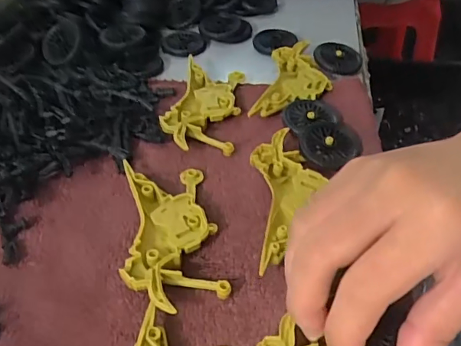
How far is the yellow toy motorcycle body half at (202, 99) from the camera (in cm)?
33.5
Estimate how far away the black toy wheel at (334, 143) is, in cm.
29.6
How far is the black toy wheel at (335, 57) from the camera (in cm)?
37.3
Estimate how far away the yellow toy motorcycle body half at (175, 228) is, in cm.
25.3
